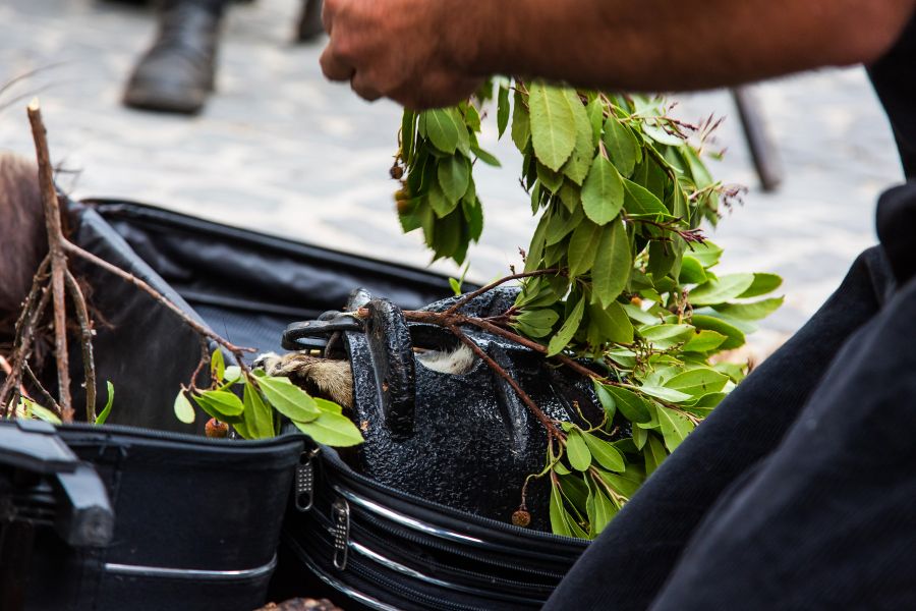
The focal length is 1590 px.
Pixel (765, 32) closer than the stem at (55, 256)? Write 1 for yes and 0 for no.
1
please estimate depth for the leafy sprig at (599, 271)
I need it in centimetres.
About 100 cm.
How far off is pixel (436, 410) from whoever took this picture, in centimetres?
About 98 cm.
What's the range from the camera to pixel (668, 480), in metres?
About 0.80 m.
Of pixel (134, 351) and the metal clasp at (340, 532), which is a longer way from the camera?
Pixel (134, 351).
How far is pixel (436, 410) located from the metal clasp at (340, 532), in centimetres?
About 10 cm.
